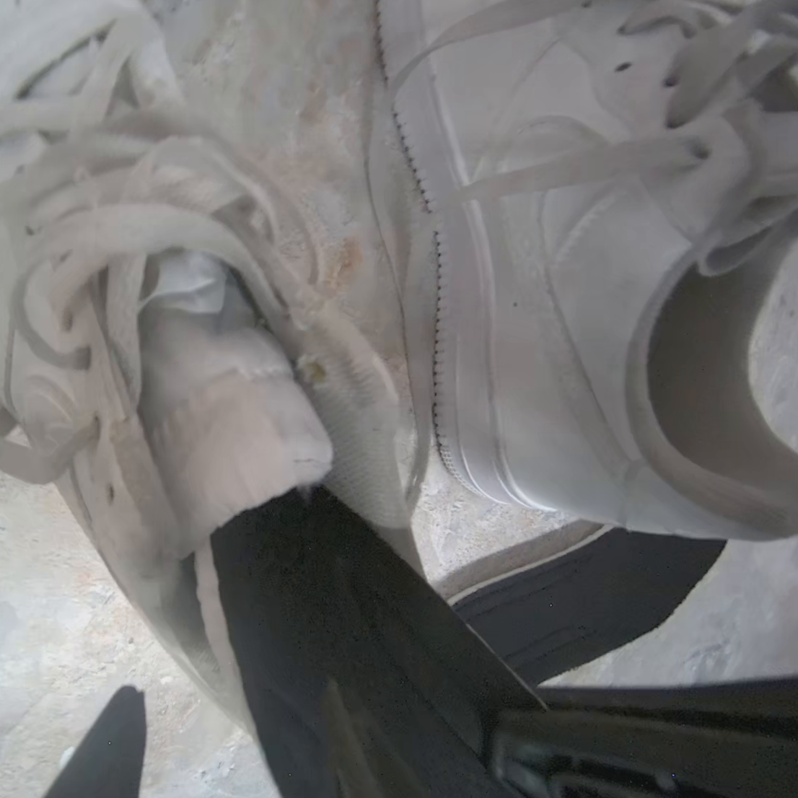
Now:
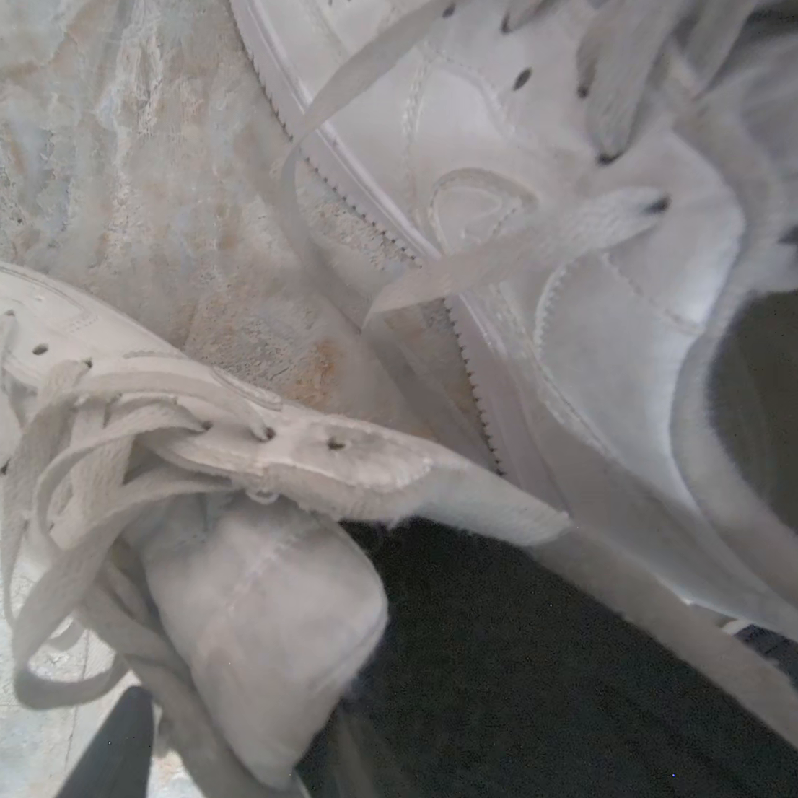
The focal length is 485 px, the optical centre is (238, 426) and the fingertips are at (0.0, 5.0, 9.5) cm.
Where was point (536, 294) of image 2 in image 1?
[579, 217]
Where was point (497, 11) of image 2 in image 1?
[620, 17]
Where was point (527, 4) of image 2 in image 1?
[643, 20]
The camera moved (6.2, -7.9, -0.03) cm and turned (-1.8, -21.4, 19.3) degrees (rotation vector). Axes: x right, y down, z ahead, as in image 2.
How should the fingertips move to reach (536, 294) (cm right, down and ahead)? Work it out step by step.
In image 1: (579, 217)
Lens distortion: small
With the camera's turn undone = (579, 217) rotated by (1.8, 21.4, -19.3) degrees = (820, -81)
Parallax in y = -81 - 294 = -375 px
Pixels from centre = -81 - 426 = -507 px
Depth = (focal length * move down - pixels from centre * move ahead) / parallax = (485 * (-7.9) - (-507) * (-0.03)) / (-375) = (-3831.5 - 15.21) / (-375) = -3846.71 / (-375) = 10.3 cm
Right of the camera ≈ 6.4 cm
Down from the camera ≈ -2.6 cm
From the fingertips = (right, down, depth) - fingertips = (6.4, -2.6, 10.3) - (0.0, 5.0, 9.5) = (6.4, -7.6, 0.8) cm
Would closing now pinch that exact spot? no
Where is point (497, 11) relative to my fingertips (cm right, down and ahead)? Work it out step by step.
In image 1: (620, 17)
Lens distortion: small
With the camera's turn undone = (620, 17) rotated by (1.8, 21.4, -19.3) degrees = (791, -395)
Parallax in y = -395 - 11 = -406 px
Pixels from centre = -395 - 426 = -821 px
Depth = (focal length * move down - pixels from centre * move ahead) / parallax = (485 * (-7.9) - (-821) * (-0.03)) / (-406) = (-3831.5 - 24.63) / (-406) = -3856.13 / (-406) = 9.5 cm
Right of the camera ≈ 5.1 cm
Down from the camera ≈ -7.6 cm
From the fingertips = (right, down, depth) - fingertips = (5.1, -7.6, 9.5) - (0.0, 5.0, 9.5) = (5.1, -12.6, 0.0) cm
Would closing now pinch that exact spot? no
